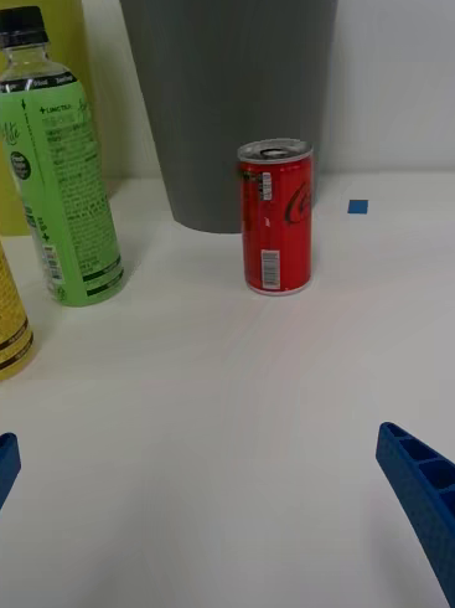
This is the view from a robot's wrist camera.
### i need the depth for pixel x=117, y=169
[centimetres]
I'd estimate 65.0 cm.

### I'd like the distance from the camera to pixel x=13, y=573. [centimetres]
Looks like 20.3 cm.

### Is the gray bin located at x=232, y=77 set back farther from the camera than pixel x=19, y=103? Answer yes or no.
yes

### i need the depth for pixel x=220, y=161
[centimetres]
Its depth is about 43.1 cm.

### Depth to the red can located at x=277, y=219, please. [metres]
0.334 m.

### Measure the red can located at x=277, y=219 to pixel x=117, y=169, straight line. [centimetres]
Best guess: 38.5 cm.

